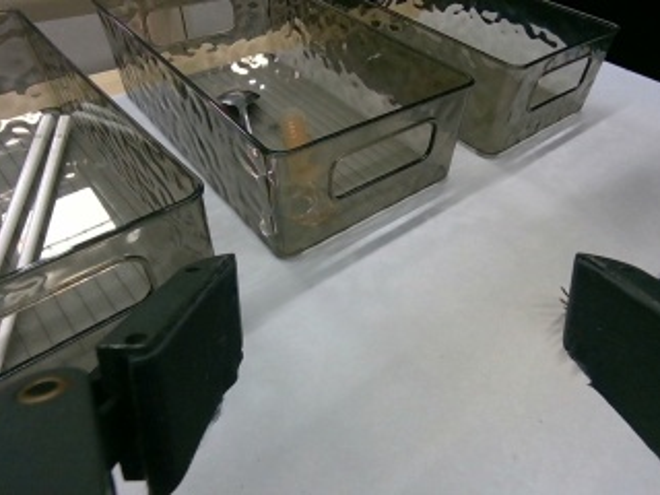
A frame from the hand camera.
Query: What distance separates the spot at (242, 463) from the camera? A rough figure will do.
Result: 8 inches
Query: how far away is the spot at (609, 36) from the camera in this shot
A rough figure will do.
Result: 14 inches
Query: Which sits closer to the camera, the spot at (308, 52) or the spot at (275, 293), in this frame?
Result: the spot at (275, 293)
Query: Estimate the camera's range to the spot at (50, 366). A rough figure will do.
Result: 8 inches
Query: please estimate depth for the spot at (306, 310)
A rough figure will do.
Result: 10 inches
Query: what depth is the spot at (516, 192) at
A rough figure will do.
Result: 13 inches
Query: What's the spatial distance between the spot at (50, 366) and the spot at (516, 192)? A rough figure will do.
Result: 12 inches
